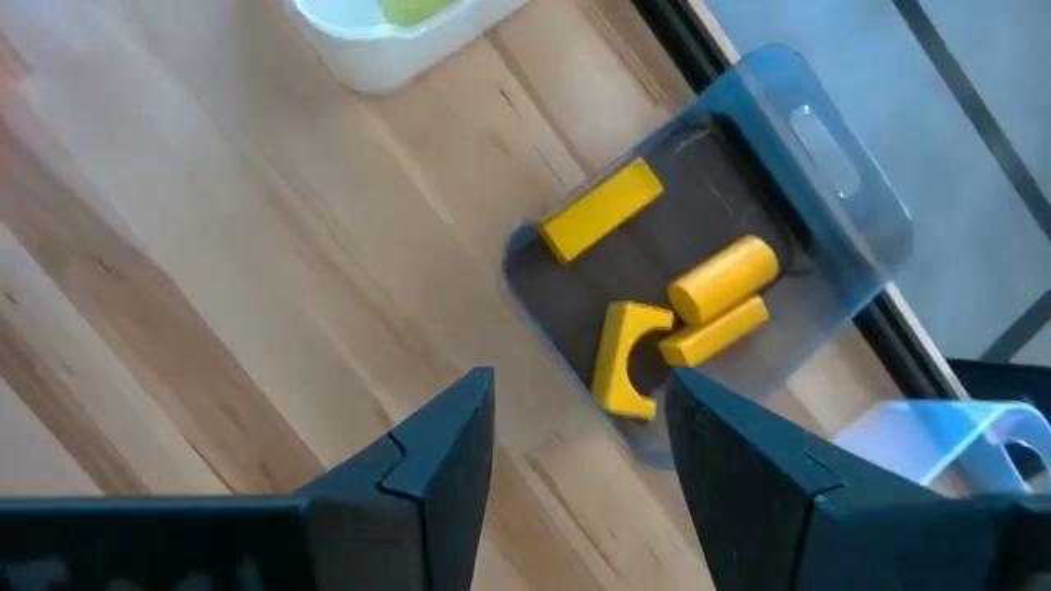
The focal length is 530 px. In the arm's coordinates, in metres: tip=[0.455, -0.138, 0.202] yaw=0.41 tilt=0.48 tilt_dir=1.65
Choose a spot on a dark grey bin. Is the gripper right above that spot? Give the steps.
Dark grey bin: at (721, 181)
Where the gripper would land: (493, 362)
Offset right in the picture ≈ 0.147 m
Offset up in the picture ≈ 0.117 m
Picture right, in the arm's axes = (cos(yaw), sin(yaw)) = (cos(0.41), sin(0.41)) = (0.917, 0.399)
Picture up, in the arm's axes = (-sin(yaw), cos(yaw)) = (-0.399, 0.917)
Move = offset right * picture right + offset up * picture up = 0.147 * (0.917, 0.399) + 0.117 * (-0.399, 0.917) = (0.088, 0.166) m
Goal = tip + move = (0.455, -0.138) + (0.088, 0.166) = (0.543, 0.028) m
Distance to move = sqrt(0.088^2 + 0.166^2) = 0.188 m
Lined up (within 0.02 m)? 0.188 >= 0.02, so no
